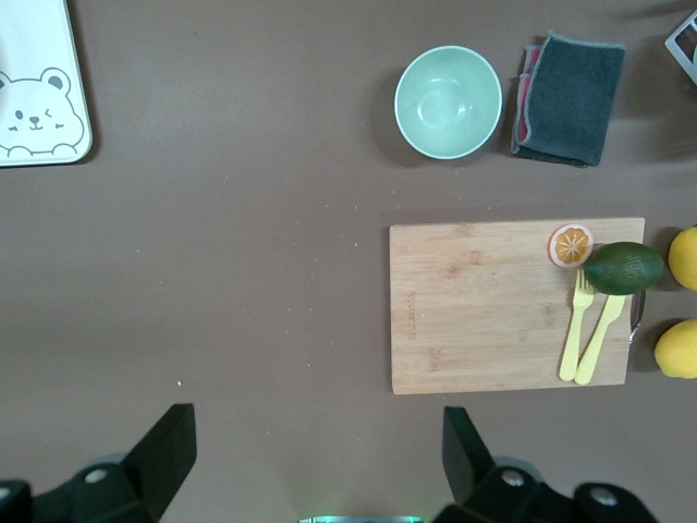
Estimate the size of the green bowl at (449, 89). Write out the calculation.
Physical span ≈ 12.1 cm
Edges: (448, 46), (448, 158)
Span in the image = 158 − 46 = 112 px
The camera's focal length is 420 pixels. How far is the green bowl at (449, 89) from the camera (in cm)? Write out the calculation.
Distance = focal length × physical span / span in the image = 420 × 12.1 / 112 = 45.4 cm
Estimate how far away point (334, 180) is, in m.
0.54
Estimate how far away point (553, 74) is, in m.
0.49
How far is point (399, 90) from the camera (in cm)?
47.7
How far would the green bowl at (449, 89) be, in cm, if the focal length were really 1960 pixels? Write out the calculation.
Distance = focal length × physical span / span in the image = 1960 × 12.1 / 112 = 211.8 cm
